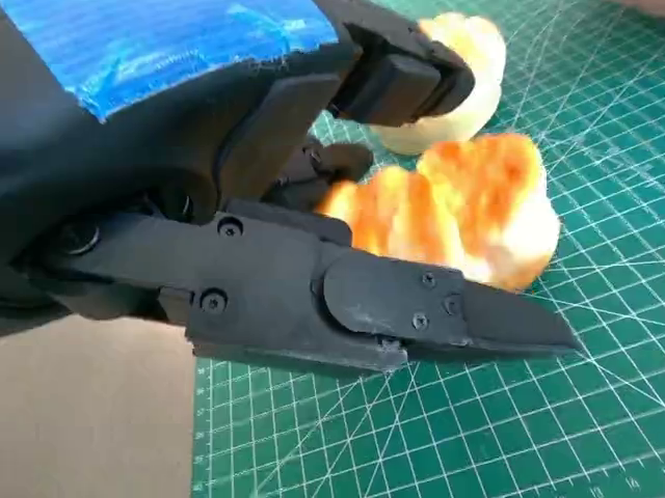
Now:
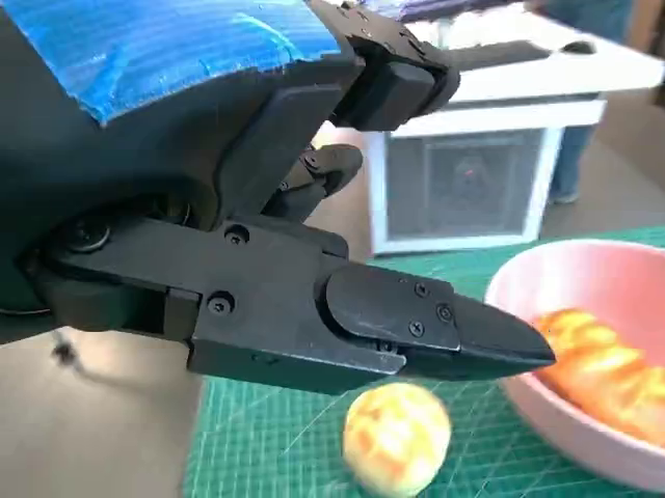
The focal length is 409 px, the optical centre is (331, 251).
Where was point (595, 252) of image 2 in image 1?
out of view
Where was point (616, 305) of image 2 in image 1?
out of view
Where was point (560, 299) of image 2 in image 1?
out of view
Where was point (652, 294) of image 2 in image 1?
out of view
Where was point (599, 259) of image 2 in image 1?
out of view
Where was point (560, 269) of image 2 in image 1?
out of view
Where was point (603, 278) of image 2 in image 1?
out of view
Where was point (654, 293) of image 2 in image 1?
out of view
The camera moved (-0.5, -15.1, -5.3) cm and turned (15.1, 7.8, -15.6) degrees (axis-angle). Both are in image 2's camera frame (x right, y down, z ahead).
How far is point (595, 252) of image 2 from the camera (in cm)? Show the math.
Same point in image 1: out of view, so can't triangulate
Depth by eye ≈ 34.2 cm
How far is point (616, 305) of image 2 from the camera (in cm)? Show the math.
Same point in image 1: out of view, so can't triangulate
Depth by eye ≈ 34.2 cm
